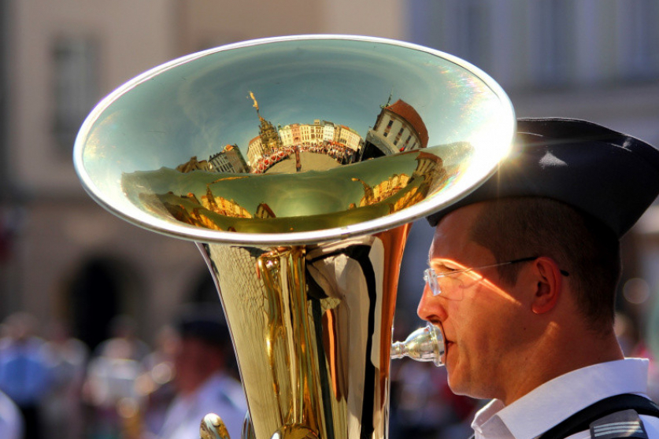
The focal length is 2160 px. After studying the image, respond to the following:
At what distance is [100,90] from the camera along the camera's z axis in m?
38.5

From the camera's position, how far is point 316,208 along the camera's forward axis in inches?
144

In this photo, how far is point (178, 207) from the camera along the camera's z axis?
3636 mm

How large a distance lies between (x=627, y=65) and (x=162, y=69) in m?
25.1

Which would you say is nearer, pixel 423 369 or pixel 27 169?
pixel 423 369

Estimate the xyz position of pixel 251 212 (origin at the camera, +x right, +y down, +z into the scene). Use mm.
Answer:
(-134, -11, 3700)

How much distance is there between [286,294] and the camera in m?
3.52

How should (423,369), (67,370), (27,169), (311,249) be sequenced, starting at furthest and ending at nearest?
(27,169), (67,370), (423,369), (311,249)

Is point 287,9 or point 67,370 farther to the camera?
point 287,9

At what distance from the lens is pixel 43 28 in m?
37.5

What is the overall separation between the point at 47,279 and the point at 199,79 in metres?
33.8

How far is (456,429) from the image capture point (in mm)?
15573

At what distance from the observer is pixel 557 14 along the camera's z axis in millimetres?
29894

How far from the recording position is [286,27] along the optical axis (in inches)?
1643

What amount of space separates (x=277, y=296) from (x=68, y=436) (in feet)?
73.4

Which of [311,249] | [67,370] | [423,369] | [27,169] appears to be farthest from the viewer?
[27,169]

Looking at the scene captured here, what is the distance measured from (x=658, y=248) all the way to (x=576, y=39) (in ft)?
42.2

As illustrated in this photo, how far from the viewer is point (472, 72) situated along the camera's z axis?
361 centimetres

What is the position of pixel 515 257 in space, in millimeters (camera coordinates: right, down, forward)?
(315, 65, 3655)

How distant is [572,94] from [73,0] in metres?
12.1

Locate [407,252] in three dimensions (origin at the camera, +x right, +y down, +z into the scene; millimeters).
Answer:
(1256, 526, 34778)

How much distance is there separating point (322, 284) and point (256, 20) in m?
38.1

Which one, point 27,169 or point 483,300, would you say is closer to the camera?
point 483,300
